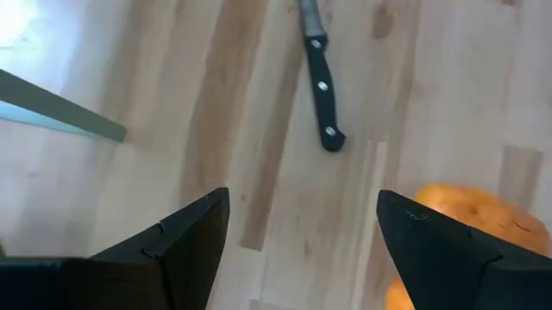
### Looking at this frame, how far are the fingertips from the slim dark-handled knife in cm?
About 13.2 centimetres

